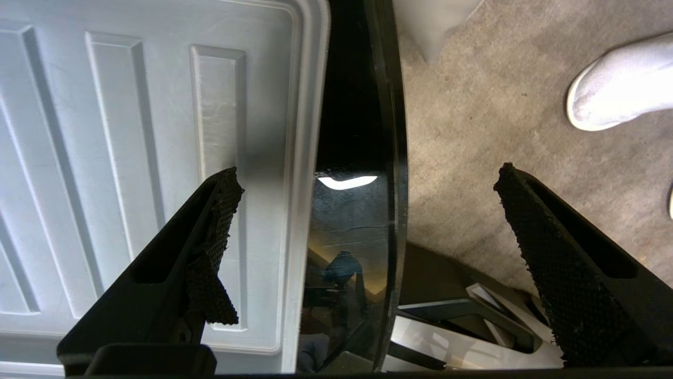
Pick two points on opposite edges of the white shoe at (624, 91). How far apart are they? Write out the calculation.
True size ~ 10.9 cm
Edge pixels: (612, 50), (633, 119)
Size in pixels = sqrt((633 - 612)**2 + (119 - 50)**2) = 72 px
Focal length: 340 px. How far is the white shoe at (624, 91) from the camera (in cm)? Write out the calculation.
Distance from the camera = focal length * true size / size in pixels = 340 * 10.9 / 72 = 51.5 cm
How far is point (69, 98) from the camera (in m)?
0.11
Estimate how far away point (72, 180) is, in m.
0.12
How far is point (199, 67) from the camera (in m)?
0.11
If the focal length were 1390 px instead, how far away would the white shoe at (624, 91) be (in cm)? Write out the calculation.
Distance from the camera = focal length * true size / size in pixels = 1390 * 10.9 / 72 = 210.4 cm
